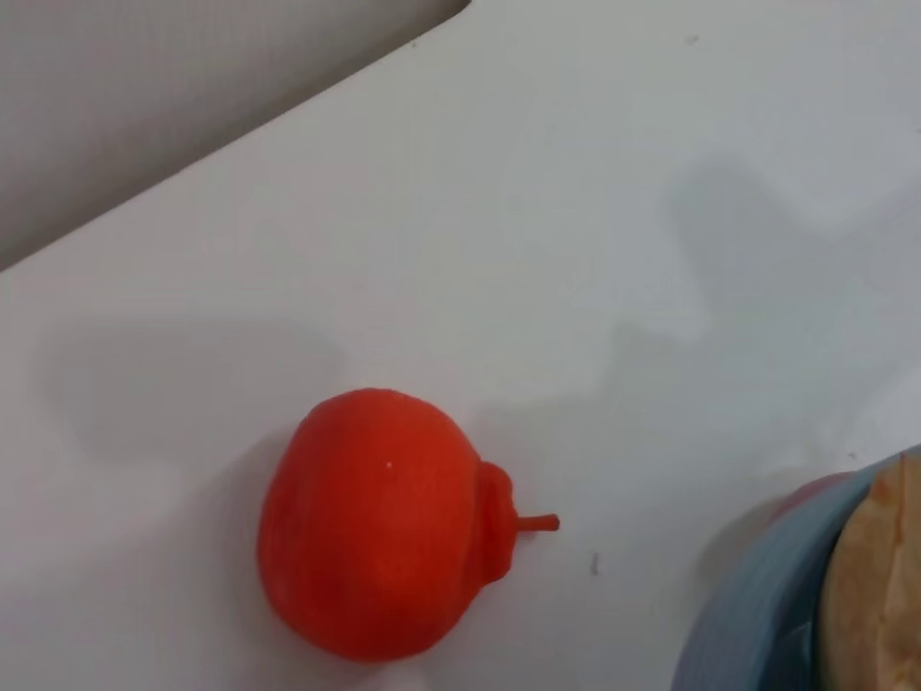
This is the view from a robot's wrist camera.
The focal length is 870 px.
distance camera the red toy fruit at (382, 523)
The red toy fruit at (382, 523) appears at a camera distance of 24.9cm.

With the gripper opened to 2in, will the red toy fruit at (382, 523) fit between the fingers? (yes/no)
No.

